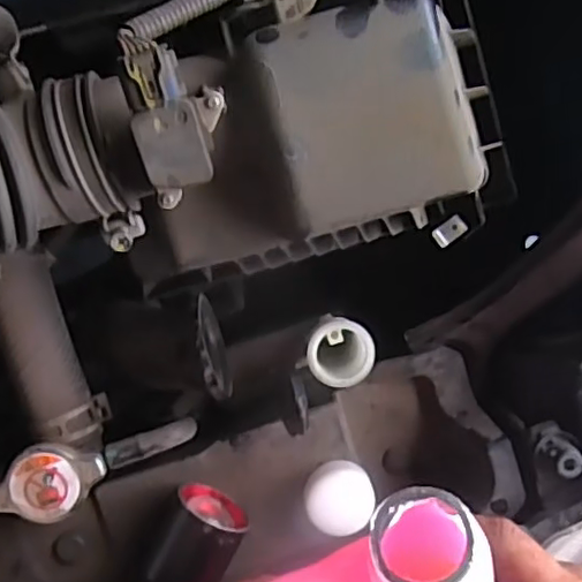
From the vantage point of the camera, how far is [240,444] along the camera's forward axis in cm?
40.9

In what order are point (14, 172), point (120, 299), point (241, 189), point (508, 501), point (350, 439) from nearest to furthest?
point (14, 172), point (241, 189), point (508, 501), point (350, 439), point (120, 299)

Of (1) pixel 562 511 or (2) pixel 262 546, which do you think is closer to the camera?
(1) pixel 562 511

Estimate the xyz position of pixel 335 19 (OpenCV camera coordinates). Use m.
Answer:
(0.020, -0.120, 0.301)

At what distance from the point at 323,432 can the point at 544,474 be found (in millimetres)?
126

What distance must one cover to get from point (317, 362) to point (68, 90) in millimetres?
198

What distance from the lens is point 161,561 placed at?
14.90 inches

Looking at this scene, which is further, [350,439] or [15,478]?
[350,439]

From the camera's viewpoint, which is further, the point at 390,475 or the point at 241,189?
the point at 390,475

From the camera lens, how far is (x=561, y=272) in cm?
38.9

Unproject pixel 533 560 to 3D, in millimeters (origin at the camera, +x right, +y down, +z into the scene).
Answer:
(101, 113, 287)

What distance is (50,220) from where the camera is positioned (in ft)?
1.10

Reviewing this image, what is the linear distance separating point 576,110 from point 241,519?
1.218 ft

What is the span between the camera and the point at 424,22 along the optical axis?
11.90 inches

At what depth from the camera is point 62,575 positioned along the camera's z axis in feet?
1.36

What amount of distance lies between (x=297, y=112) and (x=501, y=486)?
0.768 feet

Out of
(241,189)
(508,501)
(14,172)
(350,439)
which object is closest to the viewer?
(14,172)

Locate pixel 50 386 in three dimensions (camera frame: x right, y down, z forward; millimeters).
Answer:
(-146, 58, 419)

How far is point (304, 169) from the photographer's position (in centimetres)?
31.8

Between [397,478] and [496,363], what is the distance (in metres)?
0.10

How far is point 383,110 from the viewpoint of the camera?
312mm

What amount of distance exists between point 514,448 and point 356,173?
0.18 meters

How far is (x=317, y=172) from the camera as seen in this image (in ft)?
1.05
